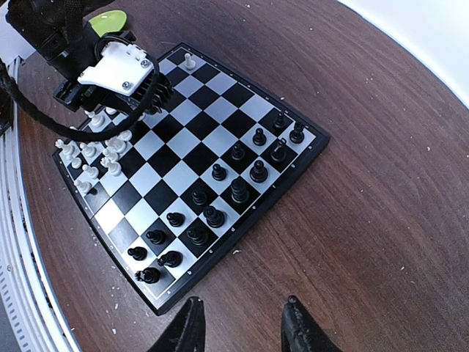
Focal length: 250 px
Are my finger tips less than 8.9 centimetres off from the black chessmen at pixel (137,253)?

No.

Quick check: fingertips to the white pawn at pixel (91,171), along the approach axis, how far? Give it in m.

0.194 metres.

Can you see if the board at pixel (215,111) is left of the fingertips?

Yes.

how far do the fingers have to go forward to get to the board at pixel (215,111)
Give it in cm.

24.8 centimetres.

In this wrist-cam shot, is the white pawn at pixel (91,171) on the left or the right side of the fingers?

Left.

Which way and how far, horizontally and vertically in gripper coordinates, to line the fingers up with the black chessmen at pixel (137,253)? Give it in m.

0.107 metres left / 0.082 metres down.

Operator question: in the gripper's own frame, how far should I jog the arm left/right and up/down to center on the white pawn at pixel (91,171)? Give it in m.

0.188 metres left / 0.022 metres down.

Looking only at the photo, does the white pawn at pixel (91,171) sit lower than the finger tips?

No.

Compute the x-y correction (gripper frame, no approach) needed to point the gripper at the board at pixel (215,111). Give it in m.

0.031 metres left / 0.036 metres up.

